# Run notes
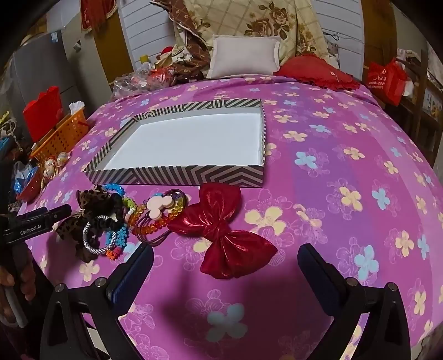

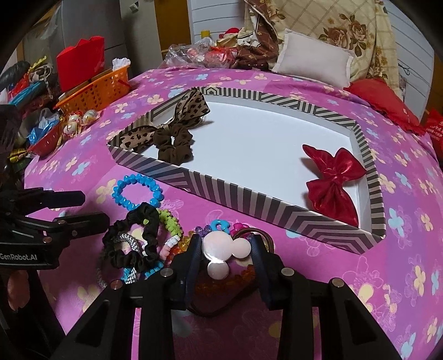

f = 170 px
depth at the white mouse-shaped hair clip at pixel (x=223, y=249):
123 mm.
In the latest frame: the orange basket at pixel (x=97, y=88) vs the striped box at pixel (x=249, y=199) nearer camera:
The striped box.
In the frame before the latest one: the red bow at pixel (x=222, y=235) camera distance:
160 mm.
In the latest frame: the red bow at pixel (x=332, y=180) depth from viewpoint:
150 mm.
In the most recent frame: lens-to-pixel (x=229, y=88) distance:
284 mm.
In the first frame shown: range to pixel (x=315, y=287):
79 mm.
